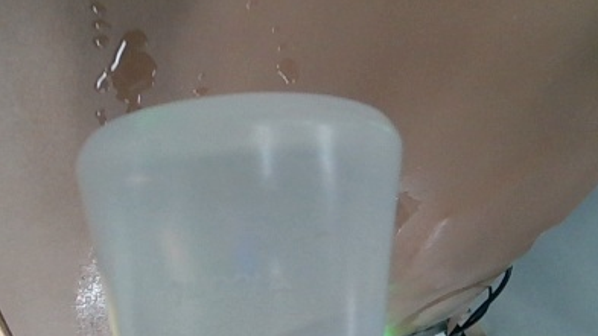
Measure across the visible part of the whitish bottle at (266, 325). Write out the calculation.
True size ≈ 5.7 cm
Edges: (116, 325), (384, 325)
Size in the image = 384 - 116 = 268 px
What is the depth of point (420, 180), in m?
0.614
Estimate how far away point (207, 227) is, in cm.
11.1
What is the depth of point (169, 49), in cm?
32.4
